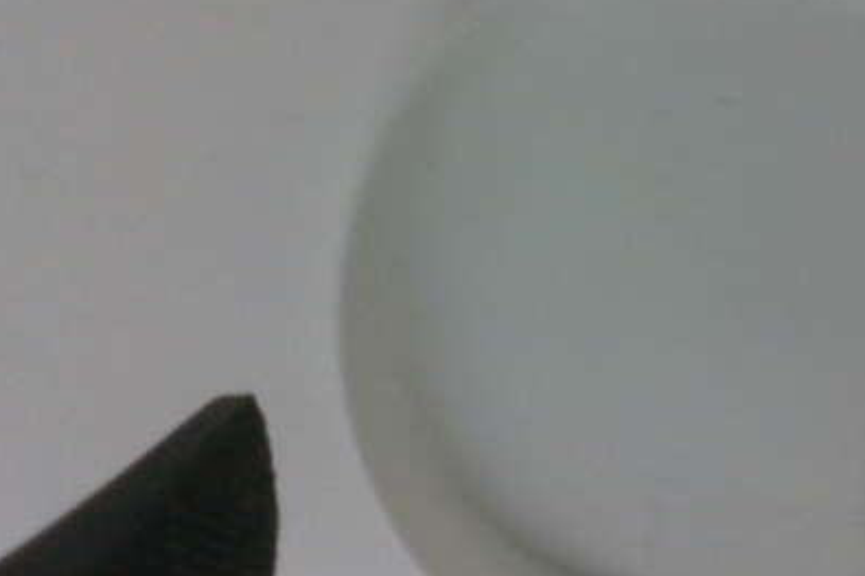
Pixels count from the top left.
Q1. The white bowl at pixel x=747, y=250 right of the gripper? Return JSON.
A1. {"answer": true}

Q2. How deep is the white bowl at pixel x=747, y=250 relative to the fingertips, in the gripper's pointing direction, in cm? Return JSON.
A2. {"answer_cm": 11.3}

